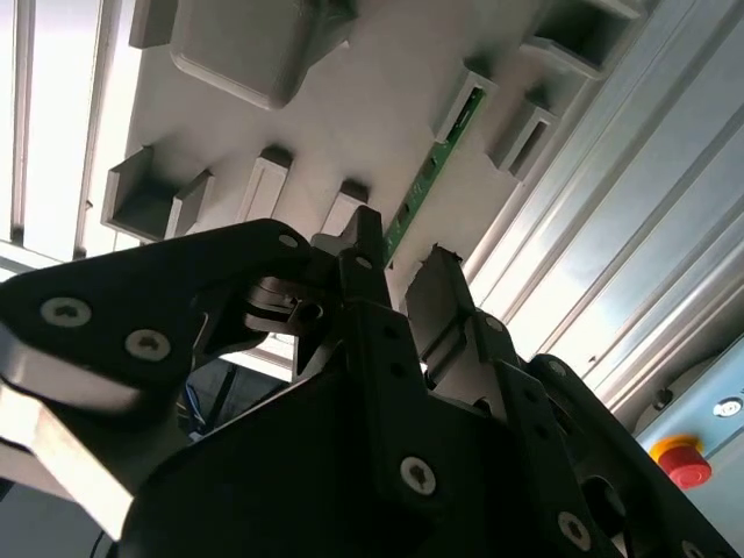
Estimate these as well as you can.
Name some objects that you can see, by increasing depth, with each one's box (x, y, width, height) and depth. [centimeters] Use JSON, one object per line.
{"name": "green RAM stick", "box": [385, 87, 101, 177], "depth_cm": 23.7}
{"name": "red emergency stop button", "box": [650, 435, 63, 54], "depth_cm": 30.5}

